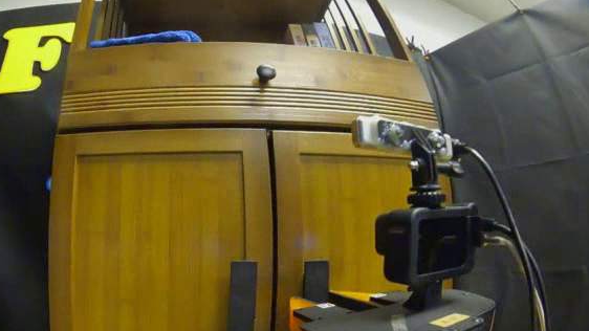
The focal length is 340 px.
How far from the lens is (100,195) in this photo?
0.36 m

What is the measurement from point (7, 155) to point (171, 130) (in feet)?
2.21

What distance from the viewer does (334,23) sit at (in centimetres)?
82.2

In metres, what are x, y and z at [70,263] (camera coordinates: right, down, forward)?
(-0.261, 0.133, 0.317)

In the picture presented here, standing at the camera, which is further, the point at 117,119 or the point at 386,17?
the point at 386,17

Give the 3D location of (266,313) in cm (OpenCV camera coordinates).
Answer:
(-2.3, 20.5, 38.0)

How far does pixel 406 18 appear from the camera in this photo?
1497 mm

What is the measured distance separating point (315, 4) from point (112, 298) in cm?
93.7

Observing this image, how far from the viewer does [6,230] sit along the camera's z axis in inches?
24.65

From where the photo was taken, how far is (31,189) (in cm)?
68.9

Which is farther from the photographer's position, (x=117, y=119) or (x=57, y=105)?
(x=57, y=105)

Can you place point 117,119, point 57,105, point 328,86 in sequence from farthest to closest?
point 57,105
point 328,86
point 117,119

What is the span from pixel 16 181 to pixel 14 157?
0.08 metres

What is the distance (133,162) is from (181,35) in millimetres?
279

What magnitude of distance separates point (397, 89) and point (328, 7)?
1.644 feet

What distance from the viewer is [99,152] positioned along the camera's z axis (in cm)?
36.8

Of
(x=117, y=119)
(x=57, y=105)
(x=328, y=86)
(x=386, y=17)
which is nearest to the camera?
(x=117, y=119)

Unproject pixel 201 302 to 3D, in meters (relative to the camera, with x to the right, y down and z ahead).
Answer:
(-0.104, 0.188, 0.364)

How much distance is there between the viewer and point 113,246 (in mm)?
346

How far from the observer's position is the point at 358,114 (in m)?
0.49

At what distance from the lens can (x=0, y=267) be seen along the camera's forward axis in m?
0.59

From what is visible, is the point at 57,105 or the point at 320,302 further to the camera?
the point at 57,105

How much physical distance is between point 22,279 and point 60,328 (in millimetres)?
547
